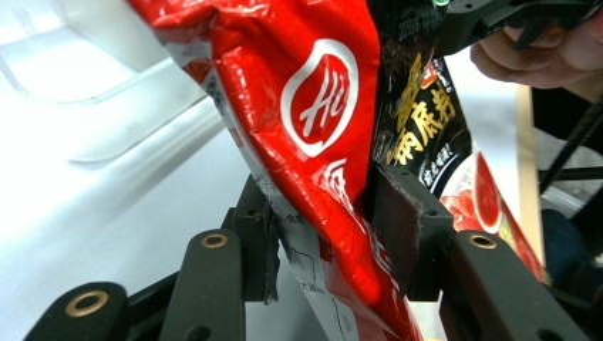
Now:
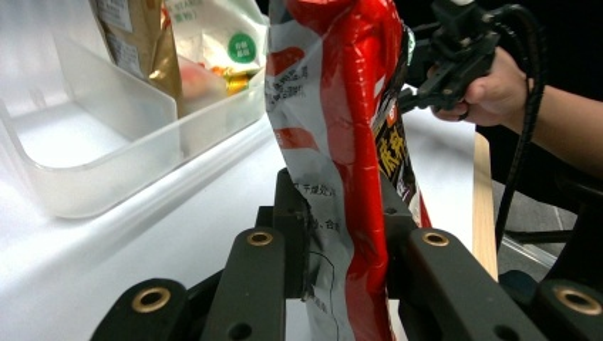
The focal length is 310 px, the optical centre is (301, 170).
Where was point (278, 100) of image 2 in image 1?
moved
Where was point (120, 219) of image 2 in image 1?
[139, 161]
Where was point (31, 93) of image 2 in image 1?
[15, 13]
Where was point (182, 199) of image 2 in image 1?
[205, 138]
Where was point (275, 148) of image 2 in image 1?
hidden
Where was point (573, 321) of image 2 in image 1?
on the gripper
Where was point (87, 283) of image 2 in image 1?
[113, 231]
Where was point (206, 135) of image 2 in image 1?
hidden
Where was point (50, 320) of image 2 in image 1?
[81, 270]
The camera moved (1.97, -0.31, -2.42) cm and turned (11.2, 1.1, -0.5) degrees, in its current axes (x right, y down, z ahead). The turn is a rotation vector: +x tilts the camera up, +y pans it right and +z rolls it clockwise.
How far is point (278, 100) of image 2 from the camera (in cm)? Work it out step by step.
Same point in image 1: it moved, so can't triangulate
Depth by eye ≈ 7.8 cm
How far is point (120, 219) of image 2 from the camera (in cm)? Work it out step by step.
Same point in image 1: (139, 161)
Lens distortion: small
Corrected for the turn = (139, 161) rotated by (-11.2, -1.1, 0.5) degrees = (129, 221)
Parallax in x = 129 - 120 = 9 px, too small to triangulate
Depth by eye ≈ 19.8 cm
